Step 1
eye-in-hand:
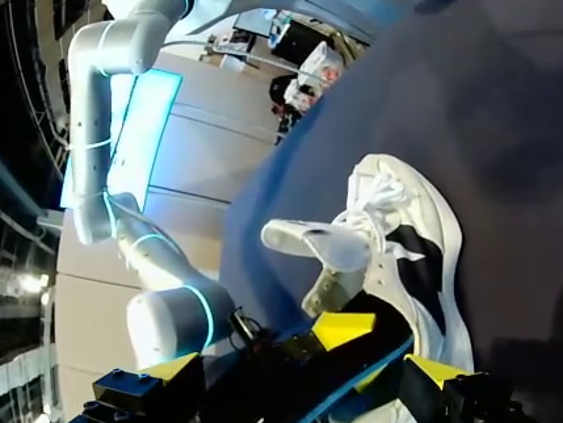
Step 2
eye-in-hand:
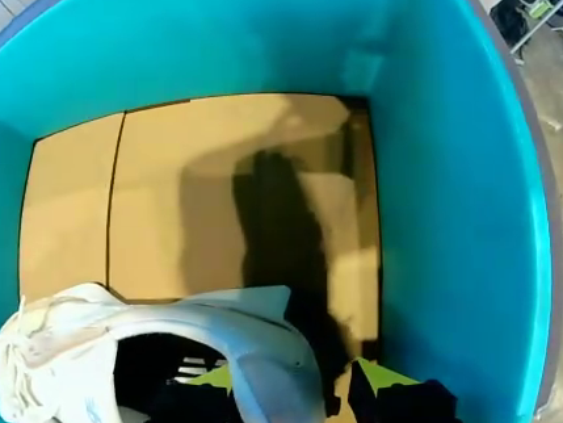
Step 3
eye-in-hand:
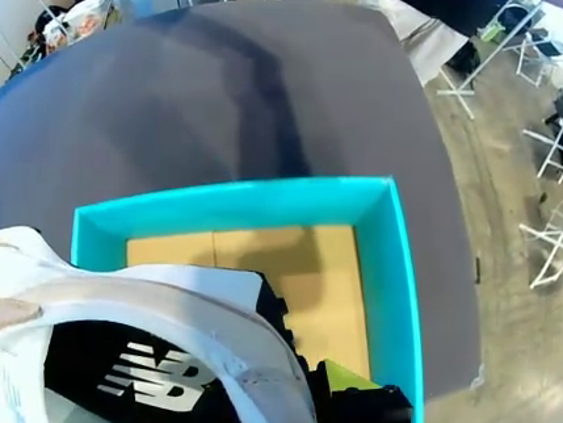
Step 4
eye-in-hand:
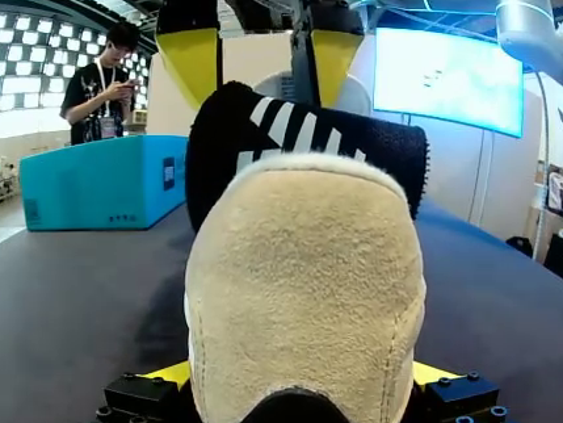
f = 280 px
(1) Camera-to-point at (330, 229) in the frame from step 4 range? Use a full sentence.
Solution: The z-distance from the camera to the point at (330, 229) in the frame from step 4 is 0.05 meters.
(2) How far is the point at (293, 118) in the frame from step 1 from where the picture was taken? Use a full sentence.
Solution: Relative to the camera, the point at (293, 118) in the frame from step 1 sits at a depth of 2.65 meters.
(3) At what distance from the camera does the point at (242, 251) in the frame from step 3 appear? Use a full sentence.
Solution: From the lens, the point at (242, 251) in the frame from step 3 is about 0.39 meters away.
